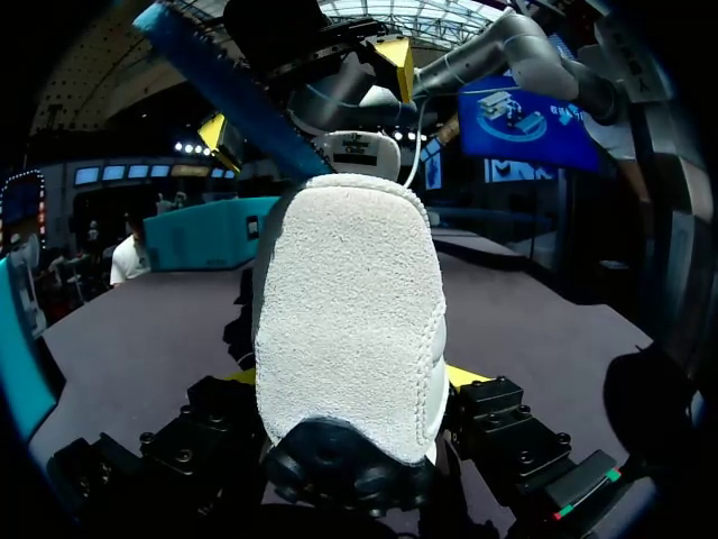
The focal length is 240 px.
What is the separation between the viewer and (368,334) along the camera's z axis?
0.200ft

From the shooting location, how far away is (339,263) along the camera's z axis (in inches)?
2.53

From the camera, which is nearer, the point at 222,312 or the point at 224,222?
the point at 222,312

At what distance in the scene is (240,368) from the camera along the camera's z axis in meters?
0.16

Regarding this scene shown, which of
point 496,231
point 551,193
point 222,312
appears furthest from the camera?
point 496,231

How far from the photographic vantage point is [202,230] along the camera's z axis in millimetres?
408

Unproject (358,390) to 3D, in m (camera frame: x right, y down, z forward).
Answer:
(0.000, 0.030, 0.058)

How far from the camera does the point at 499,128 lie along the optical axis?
1.14 meters

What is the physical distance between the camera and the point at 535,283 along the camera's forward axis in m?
0.31

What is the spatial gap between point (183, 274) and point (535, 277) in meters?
0.69

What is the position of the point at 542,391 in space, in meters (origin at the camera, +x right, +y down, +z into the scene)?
(0.132, 0.083, 0.116)

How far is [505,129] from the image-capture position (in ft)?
3.67

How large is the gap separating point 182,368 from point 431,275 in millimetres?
208

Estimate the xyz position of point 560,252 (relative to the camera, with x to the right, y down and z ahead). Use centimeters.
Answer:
(158.2, -17.8, 134.1)

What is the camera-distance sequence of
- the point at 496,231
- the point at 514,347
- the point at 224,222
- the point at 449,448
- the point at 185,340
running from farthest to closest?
the point at 496,231 → the point at 224,222 → the point at 185,340 → the point at 514,347 → the point at 449,448

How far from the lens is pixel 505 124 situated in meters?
1.10

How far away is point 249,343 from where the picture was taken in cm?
20.1

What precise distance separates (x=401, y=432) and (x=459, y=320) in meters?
0.20

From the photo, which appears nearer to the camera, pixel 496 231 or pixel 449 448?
pixel 449 448

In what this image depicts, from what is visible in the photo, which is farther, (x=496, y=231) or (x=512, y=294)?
(x=496, y=231)

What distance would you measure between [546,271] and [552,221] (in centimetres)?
168.3

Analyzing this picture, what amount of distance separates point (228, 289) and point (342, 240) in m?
0.34

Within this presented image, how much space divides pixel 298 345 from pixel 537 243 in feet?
7.16
